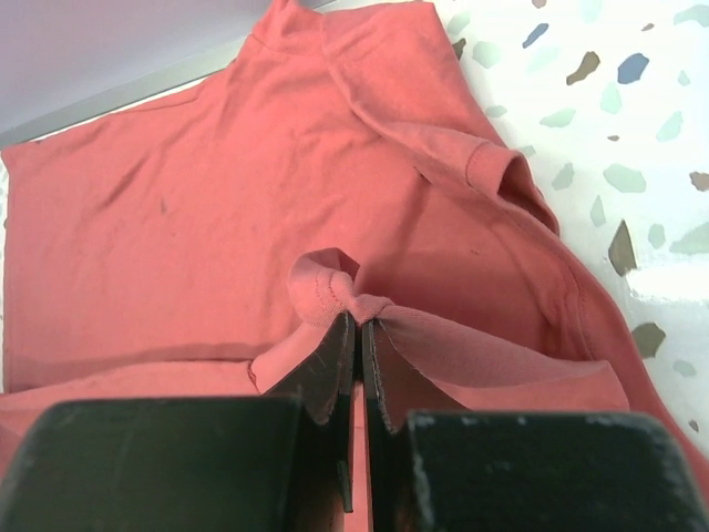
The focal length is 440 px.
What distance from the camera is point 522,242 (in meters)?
0.23

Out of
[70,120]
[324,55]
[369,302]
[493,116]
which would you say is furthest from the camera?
[70,120]

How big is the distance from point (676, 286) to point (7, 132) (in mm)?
670

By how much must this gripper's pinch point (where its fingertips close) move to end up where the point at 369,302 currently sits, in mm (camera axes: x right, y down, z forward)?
(3, -8, 1)

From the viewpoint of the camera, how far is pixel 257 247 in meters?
0.32

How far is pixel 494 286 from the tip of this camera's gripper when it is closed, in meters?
0.12

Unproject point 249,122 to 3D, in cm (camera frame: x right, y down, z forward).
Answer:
(-8.7, -11.5, 33.1)

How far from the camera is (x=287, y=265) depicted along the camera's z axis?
1.010 feet

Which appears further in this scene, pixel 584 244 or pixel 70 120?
pixel 70 120

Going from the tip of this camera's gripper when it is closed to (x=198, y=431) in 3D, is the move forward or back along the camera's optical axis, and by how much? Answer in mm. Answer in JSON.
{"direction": "back", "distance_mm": 117}

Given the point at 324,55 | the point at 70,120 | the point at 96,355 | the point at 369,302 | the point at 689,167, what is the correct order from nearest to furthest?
the point at 369,302
the point at 689,167
the point at 324,55
the point at 96,355
the point at 70,120

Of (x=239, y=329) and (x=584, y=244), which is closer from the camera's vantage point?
(x=584, y=244)

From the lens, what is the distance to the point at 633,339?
7.90 inches

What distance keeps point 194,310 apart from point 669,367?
31.8cm

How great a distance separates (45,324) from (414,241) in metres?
0.42

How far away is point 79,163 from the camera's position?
0.44 m

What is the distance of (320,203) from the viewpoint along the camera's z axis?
29.7 cm

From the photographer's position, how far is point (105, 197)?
1.356 feet

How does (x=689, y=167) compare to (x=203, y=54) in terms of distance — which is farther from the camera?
(x=203, y=54)

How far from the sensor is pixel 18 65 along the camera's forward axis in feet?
1.29

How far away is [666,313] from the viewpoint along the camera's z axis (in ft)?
0.67

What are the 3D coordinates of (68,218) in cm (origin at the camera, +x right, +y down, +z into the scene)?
(-30.3, -5.5, 44.2)

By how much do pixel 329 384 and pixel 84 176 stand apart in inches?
17.88

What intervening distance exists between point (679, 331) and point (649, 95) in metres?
0.12

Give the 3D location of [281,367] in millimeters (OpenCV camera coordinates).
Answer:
(-54, 63, 289)

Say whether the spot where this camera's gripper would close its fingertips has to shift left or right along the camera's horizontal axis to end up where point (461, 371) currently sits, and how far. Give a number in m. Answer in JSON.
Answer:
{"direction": "right", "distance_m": 0.039}

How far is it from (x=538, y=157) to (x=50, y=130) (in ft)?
1.64
